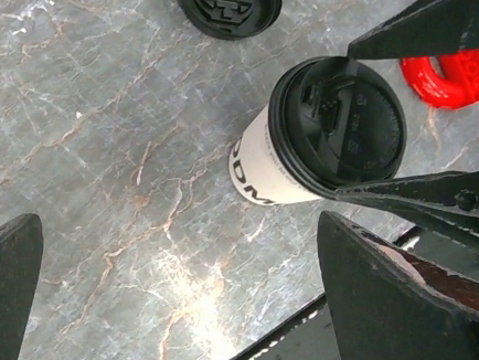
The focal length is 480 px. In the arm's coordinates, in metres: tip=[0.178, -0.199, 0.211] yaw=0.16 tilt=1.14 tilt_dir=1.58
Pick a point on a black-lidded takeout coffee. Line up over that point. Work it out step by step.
Black-lidded takeout coffee: at (262, 163)
Going straight down, the gripper lands at: (94, 255)
Gap right in the image ≈ 0.096 m
Gap up in the image ≈ 0.054 m
Image right, in the arm's axes = (cos(yaw), sin(yaw)) = (cos(0.16), sin(0.16)) = (0.987, 0.159)
Image up, in the arm's axes = (-sin(yaw), cos(yaw)) = (-0.159, 0.987)
Move = gap right × image right + gap up × image up = 0.096 × (0.987, 0.159) + 0.054 × (-0.159, 0.987) = (0.086, 0.069) m
New position = tip + move = (0.178, -0.199) + (0.086, 0.069) = (0.264, -0.130) m
Length of the move = √(0.086² + 0.069²) = 0.110 m
Lined up before the move (within 0.02 m)? 0.110 ≥ 0.02, so no
